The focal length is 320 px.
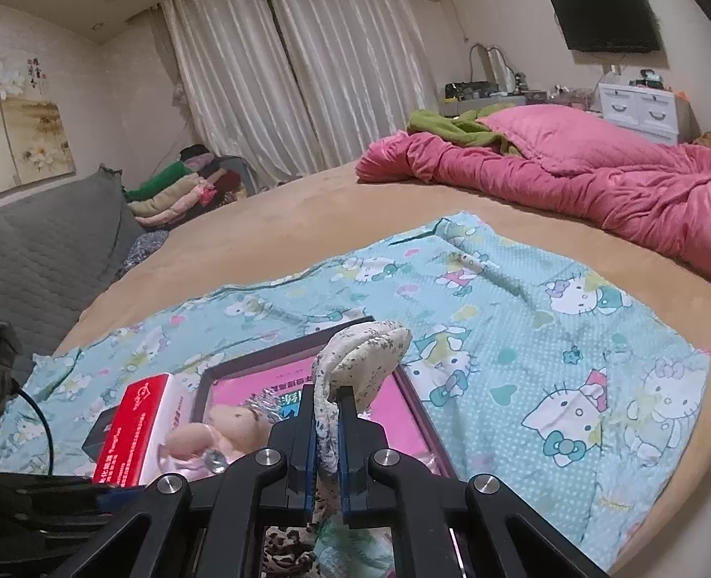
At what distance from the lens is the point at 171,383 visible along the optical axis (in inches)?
11.30

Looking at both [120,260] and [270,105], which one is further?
[270,105]

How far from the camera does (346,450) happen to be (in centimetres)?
8.0

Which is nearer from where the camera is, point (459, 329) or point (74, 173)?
point (459, 329)

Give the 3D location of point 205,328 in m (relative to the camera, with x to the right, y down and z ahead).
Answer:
(-0.271, 0.070, 0.532)

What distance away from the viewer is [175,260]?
1007mm

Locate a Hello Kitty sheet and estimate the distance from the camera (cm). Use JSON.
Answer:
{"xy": [569, 361], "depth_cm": 26.7}

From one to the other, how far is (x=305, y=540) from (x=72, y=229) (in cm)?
154.6

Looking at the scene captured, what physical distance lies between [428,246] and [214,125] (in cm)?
256.3

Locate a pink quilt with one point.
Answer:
(594, 185)

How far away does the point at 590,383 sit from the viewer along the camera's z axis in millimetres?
235

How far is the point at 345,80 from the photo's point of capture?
96.28 inches

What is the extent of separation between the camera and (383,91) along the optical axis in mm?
2578

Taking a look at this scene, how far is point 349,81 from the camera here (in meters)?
2.457

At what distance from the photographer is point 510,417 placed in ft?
0.779

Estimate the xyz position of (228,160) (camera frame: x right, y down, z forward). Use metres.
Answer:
(-1.040, -1.103, 2.379)

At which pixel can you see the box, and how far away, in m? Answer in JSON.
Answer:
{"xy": [253, 358], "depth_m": 0.372}

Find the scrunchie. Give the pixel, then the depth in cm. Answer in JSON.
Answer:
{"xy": [367, 356], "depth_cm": 11.6}

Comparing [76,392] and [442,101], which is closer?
[76,392]

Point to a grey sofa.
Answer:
[27, 258]

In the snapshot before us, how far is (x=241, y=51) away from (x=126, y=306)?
2.553 meters

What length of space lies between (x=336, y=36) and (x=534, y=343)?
306.0cm
